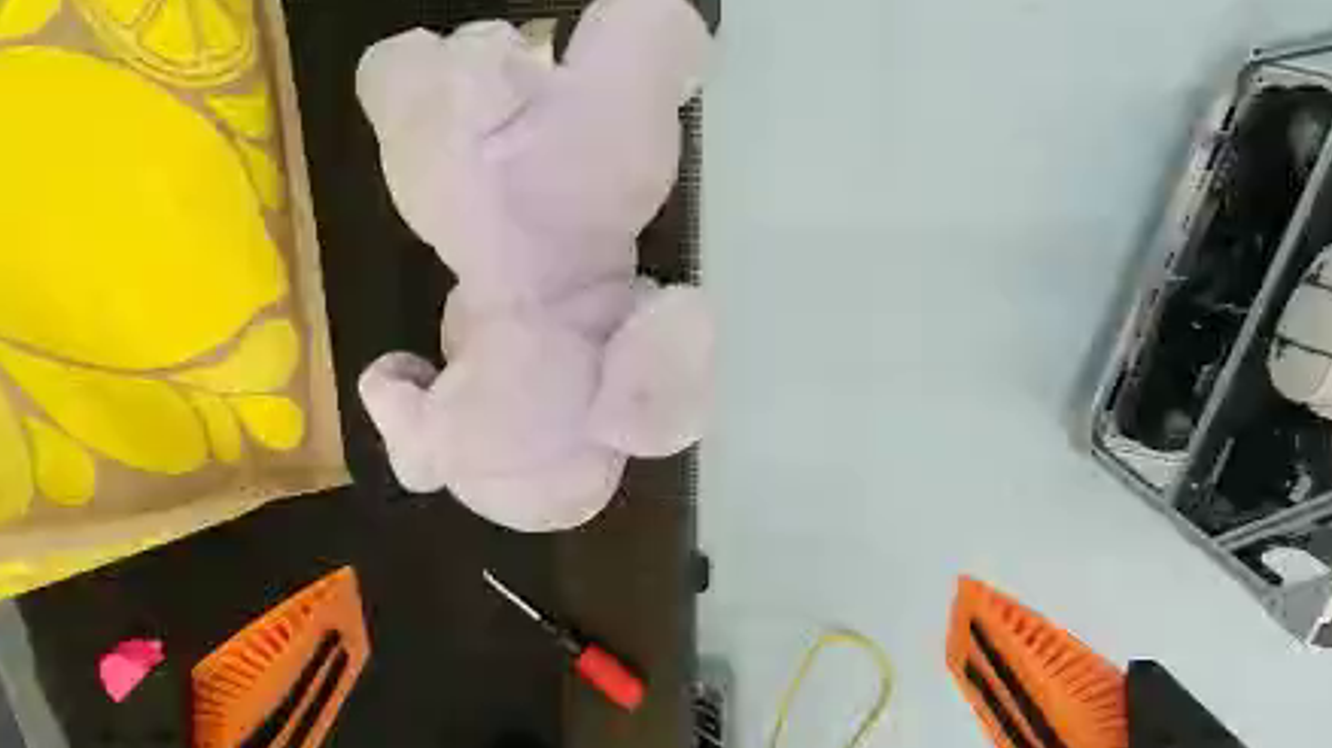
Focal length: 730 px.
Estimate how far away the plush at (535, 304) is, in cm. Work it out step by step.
True span ≈ 24.1 cm
Edges: (535, 34), (535, 530)
Apparent span = 530 - 34 = 496 px
Depth = focal length · true span / apparent span = 730 · 24.1 / 496 = 35.5 cm
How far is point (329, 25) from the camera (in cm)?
46.8
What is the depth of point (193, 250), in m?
0.444
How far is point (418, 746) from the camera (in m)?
0.674
